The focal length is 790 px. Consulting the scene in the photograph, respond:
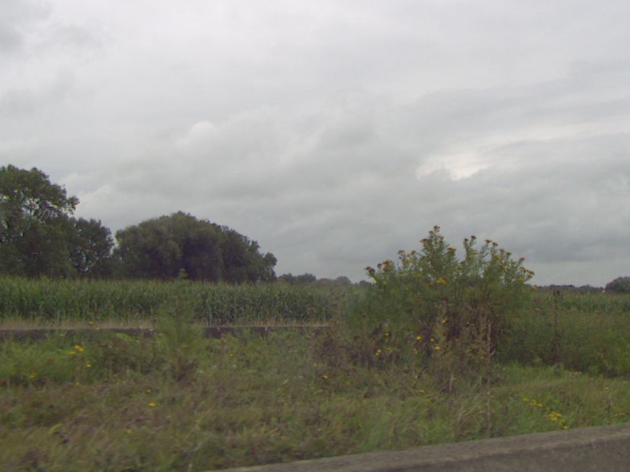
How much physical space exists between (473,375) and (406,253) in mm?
1566

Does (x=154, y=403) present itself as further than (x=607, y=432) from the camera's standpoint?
Yes

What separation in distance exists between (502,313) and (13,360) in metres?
3.57

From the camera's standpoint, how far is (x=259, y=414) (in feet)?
11.6

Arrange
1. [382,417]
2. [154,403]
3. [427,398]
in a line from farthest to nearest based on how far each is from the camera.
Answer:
[427,398], [154,403], [382,417]

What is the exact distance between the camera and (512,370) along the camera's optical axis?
5.20 metres

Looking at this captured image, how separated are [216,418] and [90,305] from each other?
32970 millimetres

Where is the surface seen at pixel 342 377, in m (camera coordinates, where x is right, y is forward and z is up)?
(0.16, 4.70, -0.82)

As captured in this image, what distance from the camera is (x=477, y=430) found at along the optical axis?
3.26 meters

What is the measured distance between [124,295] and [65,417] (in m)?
35.7

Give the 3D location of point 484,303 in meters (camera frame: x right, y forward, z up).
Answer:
(1.31, 6.20, -0.51)

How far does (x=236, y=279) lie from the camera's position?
133ft

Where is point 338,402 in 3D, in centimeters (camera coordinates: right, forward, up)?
(11, 384, -79)

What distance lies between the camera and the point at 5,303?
33.2 metres

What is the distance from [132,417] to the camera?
11.5 ft

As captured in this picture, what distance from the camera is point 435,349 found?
17.5ft

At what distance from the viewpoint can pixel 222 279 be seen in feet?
139

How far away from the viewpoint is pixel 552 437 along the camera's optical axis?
117 inches

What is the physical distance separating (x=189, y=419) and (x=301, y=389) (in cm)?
116

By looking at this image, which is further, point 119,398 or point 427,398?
point 427,398

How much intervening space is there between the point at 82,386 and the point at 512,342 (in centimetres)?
365

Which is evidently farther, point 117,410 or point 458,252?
point 458,252

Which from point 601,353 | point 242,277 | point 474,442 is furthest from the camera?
point 242,277
